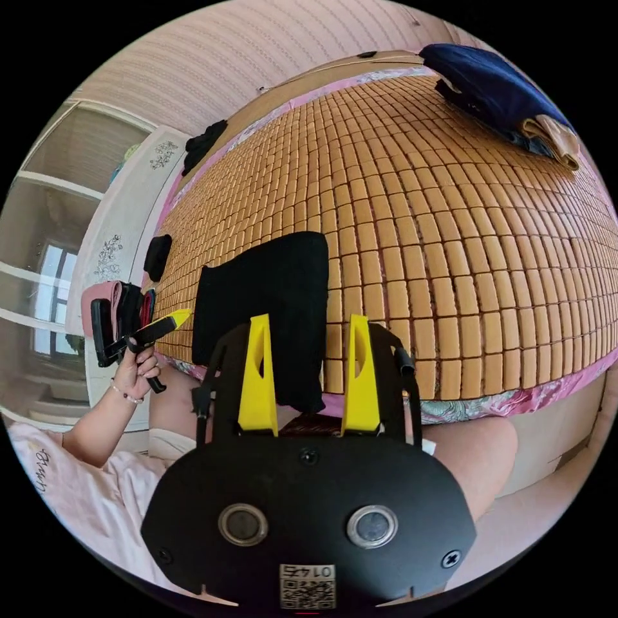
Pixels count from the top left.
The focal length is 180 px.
From where this photo was taken, how far away is the spot at (334, 188), in centimetres? Just the number. 20.8
Is the spot at (337, 257) further away from the camera than the spot at (152, 311)? No.
Does the camera see the spot at (454, 398) from a shorter distance than the spot at (369, 210)? Yes.
Judge whether the spot at (179, 240) lies more than 20 centimetres away from the camera. Yes.
What's the camera's distance to the spot at (217, 164), in centimetres? Just the number. 49.4
I'm wondering how far the spot at (337, 257) is from the spot at (454, 398). Give it in centimetres. Just the number. 18.3
